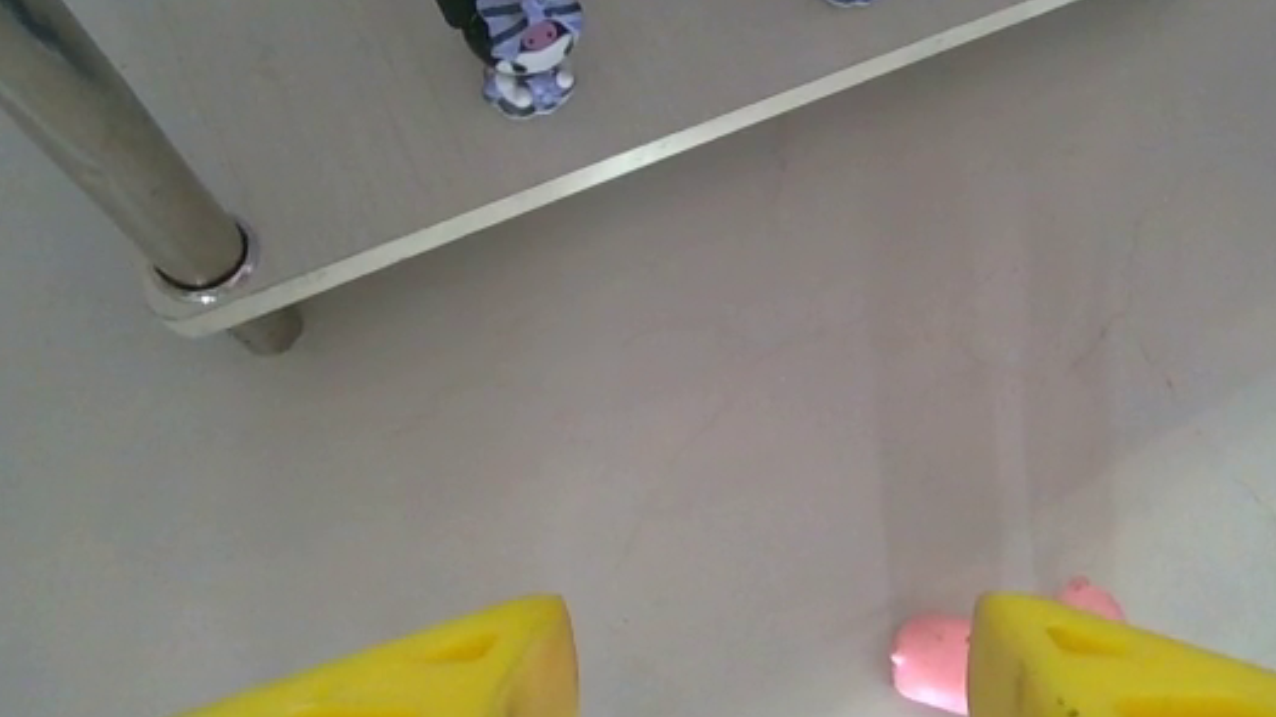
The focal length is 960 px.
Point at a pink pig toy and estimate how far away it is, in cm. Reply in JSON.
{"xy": [932, 647], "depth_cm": 32.4}
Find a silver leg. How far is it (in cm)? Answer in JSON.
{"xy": [44, 71], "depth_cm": 19.9}
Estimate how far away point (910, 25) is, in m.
0.374
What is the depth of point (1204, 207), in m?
0.443
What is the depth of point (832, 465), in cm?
36.8
